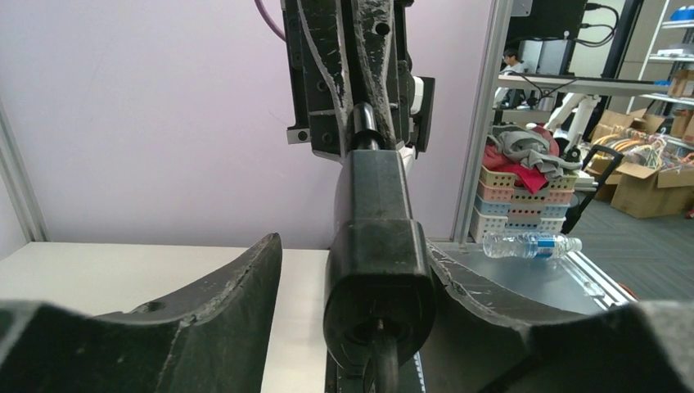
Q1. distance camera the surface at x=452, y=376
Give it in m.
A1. 0.084 meters

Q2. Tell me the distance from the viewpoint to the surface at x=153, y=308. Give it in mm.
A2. 73 millimeters

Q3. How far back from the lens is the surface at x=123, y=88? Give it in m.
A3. 0.727 meters

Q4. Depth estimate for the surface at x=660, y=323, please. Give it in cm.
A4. 3.3 centimeters

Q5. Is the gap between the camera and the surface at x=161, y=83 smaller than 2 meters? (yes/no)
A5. yes

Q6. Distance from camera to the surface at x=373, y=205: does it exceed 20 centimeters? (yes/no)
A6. no

